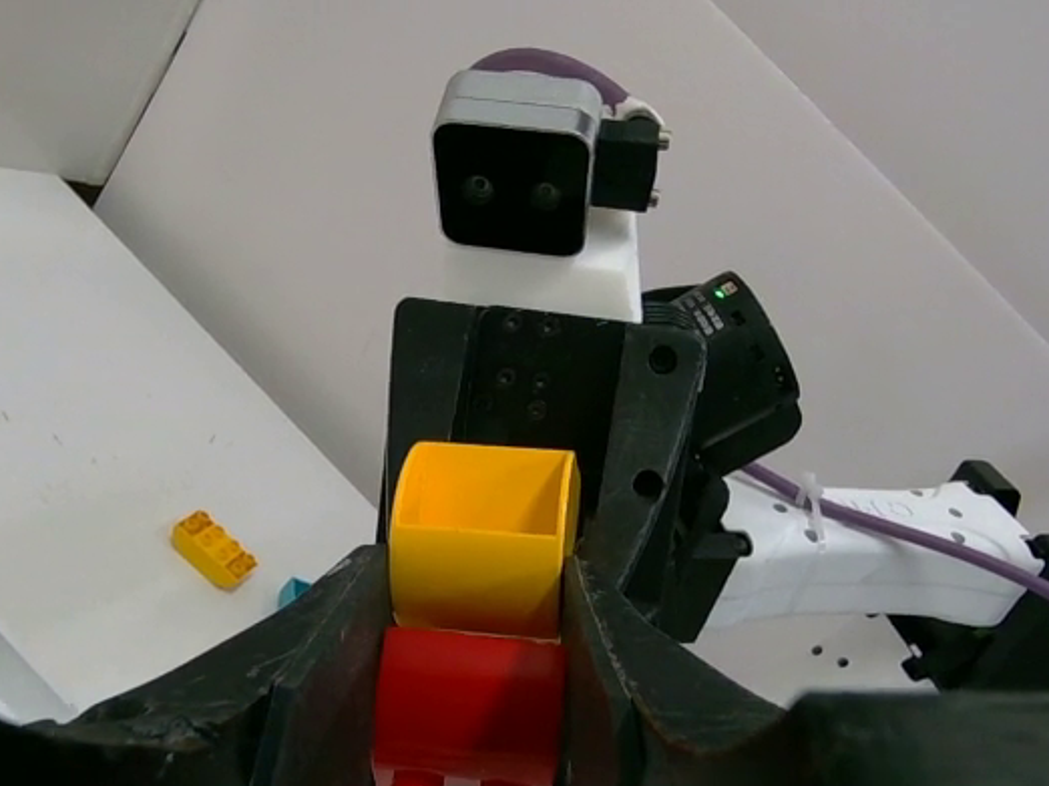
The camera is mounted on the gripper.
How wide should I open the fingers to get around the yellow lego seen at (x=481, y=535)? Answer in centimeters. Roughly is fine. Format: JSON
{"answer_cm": 3}

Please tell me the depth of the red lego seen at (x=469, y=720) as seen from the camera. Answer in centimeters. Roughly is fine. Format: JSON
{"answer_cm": 13}

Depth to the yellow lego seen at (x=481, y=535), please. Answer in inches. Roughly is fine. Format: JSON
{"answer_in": 5}

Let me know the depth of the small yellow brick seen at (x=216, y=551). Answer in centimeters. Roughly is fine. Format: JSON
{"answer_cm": 59}

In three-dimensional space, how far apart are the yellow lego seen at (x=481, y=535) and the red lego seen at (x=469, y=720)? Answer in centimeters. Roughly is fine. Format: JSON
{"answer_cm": 3}

